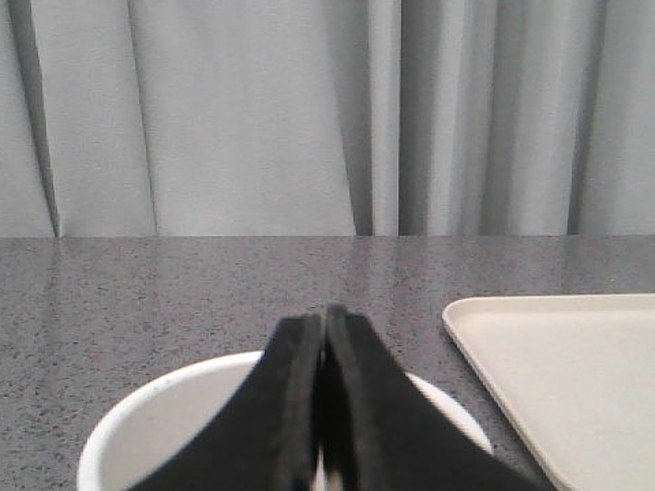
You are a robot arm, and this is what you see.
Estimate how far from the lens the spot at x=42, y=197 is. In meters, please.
0.607
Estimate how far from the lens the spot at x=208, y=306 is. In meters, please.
0.470
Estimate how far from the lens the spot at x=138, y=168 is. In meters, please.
0.606
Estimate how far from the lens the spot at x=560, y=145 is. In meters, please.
0.649
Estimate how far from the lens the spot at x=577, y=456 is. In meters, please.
0.308
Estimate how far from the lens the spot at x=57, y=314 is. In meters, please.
0.451
